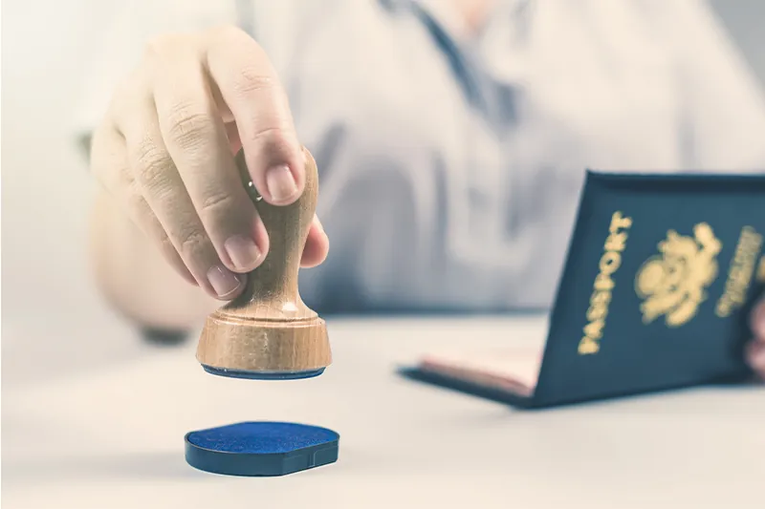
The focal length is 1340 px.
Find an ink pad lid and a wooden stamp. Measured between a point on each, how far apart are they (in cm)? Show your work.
Ink pad lid: pixel (261, 448), depth: about 50.7 cm
Wooden stamp: pixel (272, 303), depth: about 48.5 cm
Offset in the image plane: about 5.6 cm
Depth offset = 50.7 - 48.5 = 2.2 cm
Distance = sqrt(offset in the image plane^2 + depth offset^2) = sqrt(5.6^2 + 2.2^2) = 6.0 cm
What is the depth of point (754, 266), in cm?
70.3
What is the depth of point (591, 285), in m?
0.62
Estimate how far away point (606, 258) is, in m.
0.62
